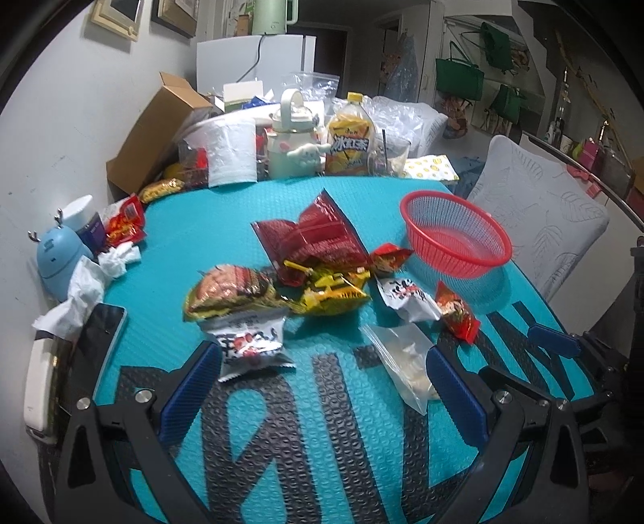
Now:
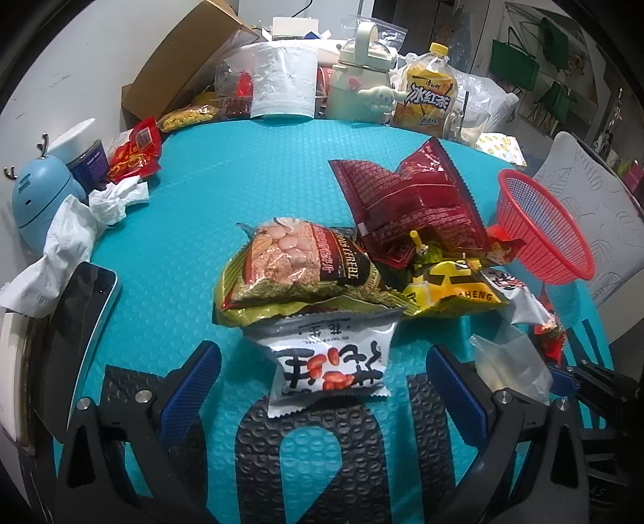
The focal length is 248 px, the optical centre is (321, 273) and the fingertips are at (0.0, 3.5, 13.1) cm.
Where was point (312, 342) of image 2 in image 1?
[236, 330]
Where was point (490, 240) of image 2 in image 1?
[372, 255]
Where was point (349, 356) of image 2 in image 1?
[259, 338]
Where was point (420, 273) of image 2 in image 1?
[309, 287]
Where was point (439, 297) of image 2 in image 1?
[319, 300]
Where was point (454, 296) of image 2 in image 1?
[330, 298]
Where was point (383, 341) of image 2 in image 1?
[278, 328]
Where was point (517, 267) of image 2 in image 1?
[427, 270]
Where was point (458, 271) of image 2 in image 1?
[335, 281]
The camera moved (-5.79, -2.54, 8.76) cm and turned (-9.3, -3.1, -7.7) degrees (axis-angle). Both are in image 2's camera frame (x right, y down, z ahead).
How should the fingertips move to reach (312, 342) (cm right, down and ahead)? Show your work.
Match in image 1: (236, 330)
Lens distortion: too large to triangulate
Estimated depth ≈ 10.9 cm
Right of the camera ≈ -0.4 cm
Down from the camera ≈ 3.2 cm
Offset = (right, down, depth) - fingertips = (-0.4, 3.2, 10.9) - (0.0, 3.5, 13.1) = (-0.4, -0.3, -2.2) cm
Between the fingers? yes
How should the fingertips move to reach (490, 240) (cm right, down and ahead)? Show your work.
Match in image 1: (372, 255)
Lens distortion: too large to triangulate
Estimated depth ≈ 15.6 cm
Right of the camera ≈ 12.9 cm
Down from the camera ≈ -2.5 cm
Offset = (right, down, depth) - fingertips = (12.9, -2.5, 15.6) - (0.0, 3.5, 13.1) = (12.9, -6.0, 2.5) cm
Between the fingers? no
